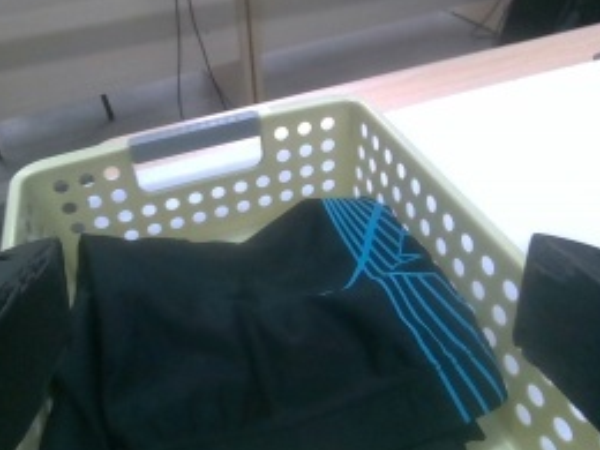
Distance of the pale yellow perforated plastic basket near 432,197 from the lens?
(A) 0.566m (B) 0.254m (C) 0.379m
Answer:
B
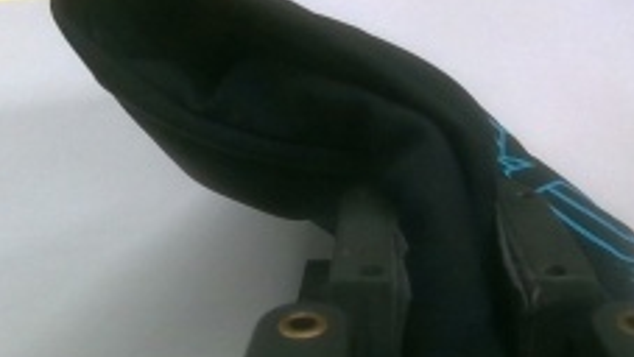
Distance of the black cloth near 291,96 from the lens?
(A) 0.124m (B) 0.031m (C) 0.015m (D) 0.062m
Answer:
A
